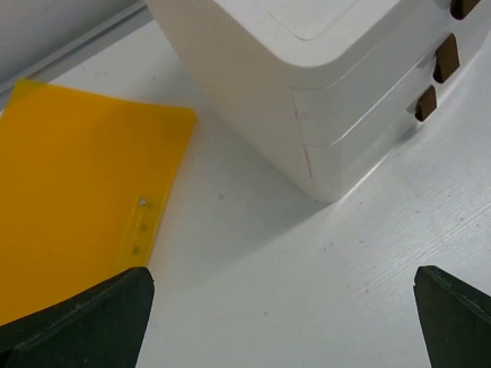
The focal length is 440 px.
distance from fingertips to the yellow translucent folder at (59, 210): 41.4 cm.
